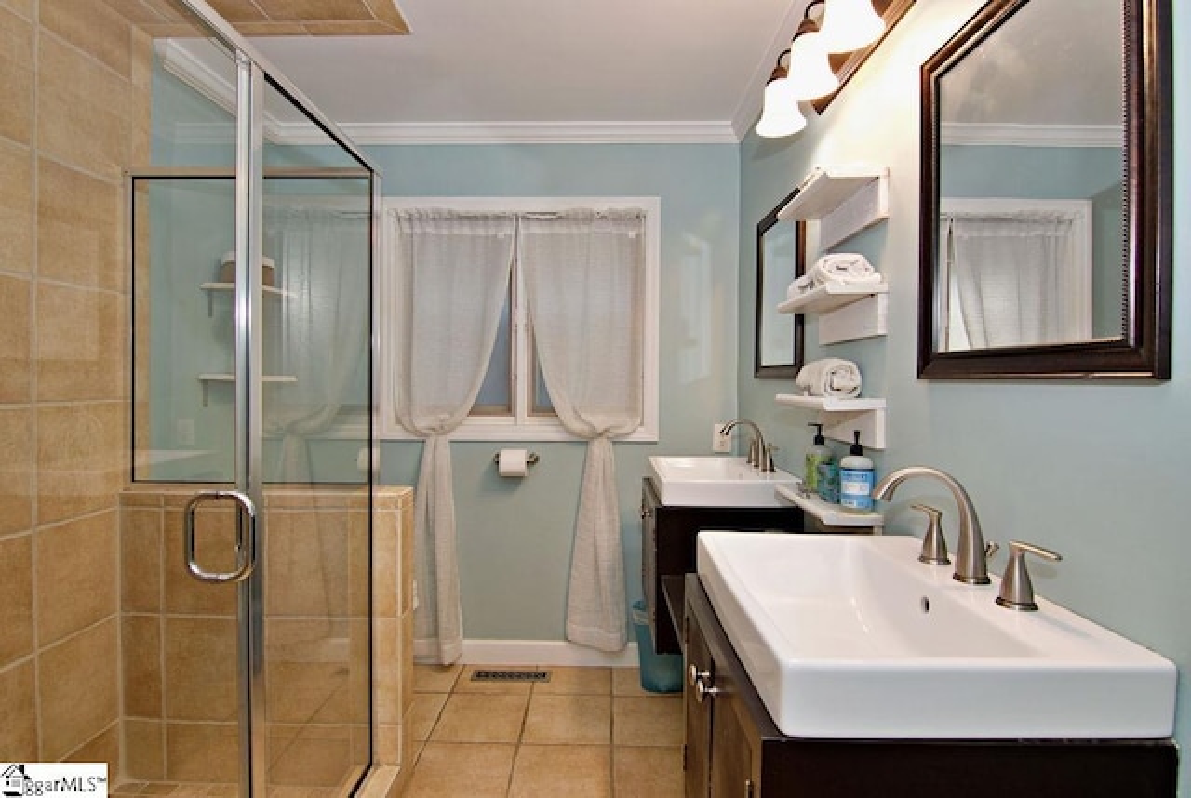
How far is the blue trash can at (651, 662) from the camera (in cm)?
244.9
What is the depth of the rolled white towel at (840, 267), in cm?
149.1
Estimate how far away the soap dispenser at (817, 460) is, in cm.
176.4
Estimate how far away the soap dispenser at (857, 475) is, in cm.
148.1
